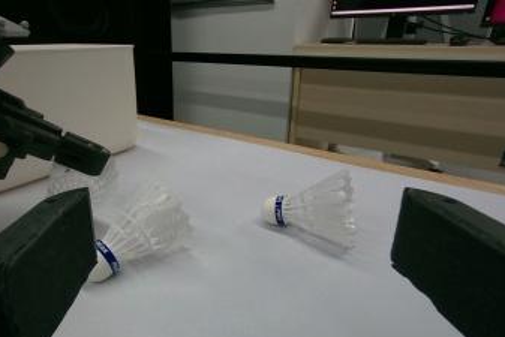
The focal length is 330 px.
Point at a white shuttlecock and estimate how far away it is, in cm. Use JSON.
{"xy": [316, 210], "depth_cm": 25.4}
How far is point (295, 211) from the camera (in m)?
0.269
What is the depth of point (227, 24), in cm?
149.4
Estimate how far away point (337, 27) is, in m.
1.748
